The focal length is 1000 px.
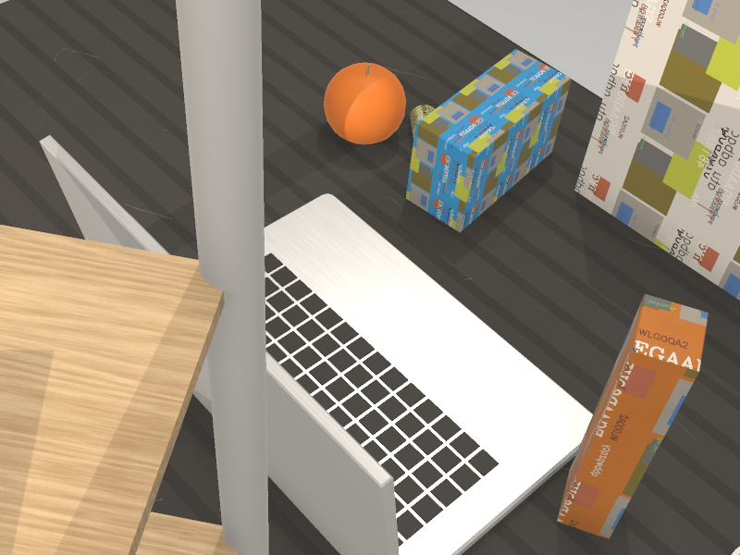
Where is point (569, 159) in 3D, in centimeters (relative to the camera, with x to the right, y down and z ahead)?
(19.2, -11.4, 96.3)

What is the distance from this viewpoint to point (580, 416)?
75.3 centimetres

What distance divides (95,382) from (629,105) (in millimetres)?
639

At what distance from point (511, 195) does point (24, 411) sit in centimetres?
68.4

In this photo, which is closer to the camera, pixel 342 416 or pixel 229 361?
pixel 229 361

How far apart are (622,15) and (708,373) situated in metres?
2.16

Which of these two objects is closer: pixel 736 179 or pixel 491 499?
pixel 491 499

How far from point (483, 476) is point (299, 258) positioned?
246 millimetres

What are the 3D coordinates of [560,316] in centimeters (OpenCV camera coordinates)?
(15.8, 3.3, 83.2)

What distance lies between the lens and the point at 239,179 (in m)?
0.29

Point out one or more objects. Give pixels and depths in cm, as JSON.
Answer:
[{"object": "laptop", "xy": [378, 383], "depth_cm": 75.9}, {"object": "box", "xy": [486, 139], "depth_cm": 83.6}]

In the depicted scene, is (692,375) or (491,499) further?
(491,499)

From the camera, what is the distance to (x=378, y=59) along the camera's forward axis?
1.05 metres

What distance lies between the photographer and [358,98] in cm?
90.4

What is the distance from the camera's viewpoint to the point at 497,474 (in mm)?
715

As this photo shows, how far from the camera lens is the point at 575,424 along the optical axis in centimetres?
74.8

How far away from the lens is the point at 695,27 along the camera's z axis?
752 mm

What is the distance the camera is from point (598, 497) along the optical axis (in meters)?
0.67
